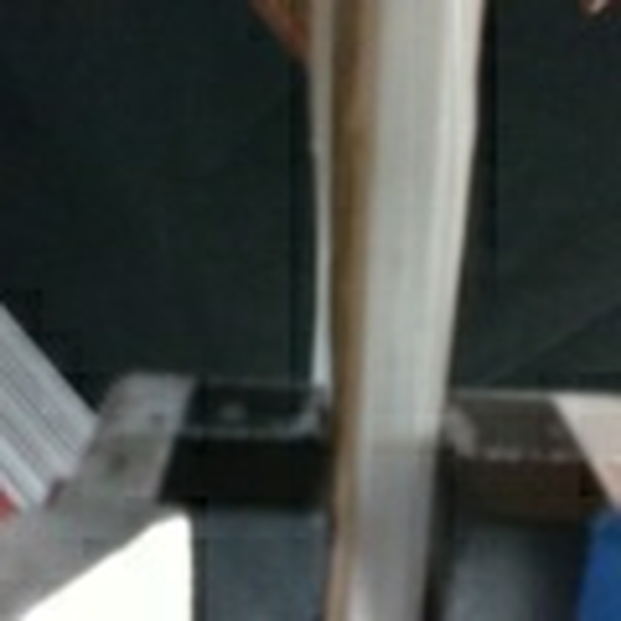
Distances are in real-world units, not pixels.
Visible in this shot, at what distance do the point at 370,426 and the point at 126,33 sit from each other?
0.500 metres

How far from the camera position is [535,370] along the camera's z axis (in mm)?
479

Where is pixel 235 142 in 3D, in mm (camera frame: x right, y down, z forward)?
(-64, -124, 504)

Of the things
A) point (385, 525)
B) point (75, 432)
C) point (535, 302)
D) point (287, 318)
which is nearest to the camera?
point (385, 525)

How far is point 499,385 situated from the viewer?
488mm

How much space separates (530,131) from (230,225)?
205mm

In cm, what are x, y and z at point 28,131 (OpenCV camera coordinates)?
(-21.5, -14.2, 55.6)

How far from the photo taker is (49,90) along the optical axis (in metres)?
0.537

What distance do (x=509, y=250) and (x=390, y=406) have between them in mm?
414

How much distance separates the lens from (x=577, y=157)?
435mm

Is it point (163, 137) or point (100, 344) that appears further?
point (100, 344)

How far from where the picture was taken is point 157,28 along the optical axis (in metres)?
0.493

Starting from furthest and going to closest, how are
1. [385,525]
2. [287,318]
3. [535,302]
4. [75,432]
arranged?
[287,318], [535,302], [75,432], [385,525]

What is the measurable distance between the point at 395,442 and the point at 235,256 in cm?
48.3

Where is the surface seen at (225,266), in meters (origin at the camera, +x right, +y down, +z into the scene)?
(-0.077, -0.048, 0.543)

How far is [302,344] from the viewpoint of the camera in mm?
543

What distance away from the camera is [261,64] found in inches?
18.80

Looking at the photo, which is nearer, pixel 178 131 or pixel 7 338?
pixel 7 338

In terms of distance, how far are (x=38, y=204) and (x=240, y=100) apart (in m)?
0.185

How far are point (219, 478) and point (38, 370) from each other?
37.4 cm

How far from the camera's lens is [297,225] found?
0.510 meters

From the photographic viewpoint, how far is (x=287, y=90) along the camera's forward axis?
0.478 m

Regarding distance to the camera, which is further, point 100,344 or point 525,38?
point 100,344
